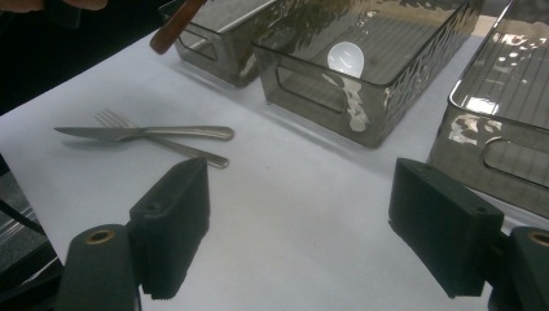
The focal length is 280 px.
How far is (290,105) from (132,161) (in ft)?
0.620

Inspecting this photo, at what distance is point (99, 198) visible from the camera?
0.290 metres

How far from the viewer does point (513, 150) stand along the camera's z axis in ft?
0.611

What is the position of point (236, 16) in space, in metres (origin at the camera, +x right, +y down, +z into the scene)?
(-0.066, -0.241, 0.484)

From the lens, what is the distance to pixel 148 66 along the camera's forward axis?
0.444 meters

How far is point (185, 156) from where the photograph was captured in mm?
309

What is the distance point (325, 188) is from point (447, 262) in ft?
0.595

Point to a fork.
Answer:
[194,153]

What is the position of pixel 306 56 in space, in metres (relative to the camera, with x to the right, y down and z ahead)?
(0.042, -0.131, 0.371)

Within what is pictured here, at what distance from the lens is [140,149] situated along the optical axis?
1.074 feet

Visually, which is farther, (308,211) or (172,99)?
(172,99)

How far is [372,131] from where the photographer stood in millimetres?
255

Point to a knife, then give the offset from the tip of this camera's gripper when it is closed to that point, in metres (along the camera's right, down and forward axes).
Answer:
(141,132), offset (-0.166, -0.034, 0.221)

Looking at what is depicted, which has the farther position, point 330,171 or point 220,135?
point 220,135

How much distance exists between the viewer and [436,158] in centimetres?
23.2

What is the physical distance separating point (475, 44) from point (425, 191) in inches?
14.63

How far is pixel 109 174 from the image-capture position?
0.311 meters

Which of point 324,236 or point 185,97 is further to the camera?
point 185,97

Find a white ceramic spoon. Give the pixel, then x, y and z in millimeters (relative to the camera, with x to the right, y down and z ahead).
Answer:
(346, 57), at (87, -119, 340)

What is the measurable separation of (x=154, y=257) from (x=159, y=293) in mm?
11
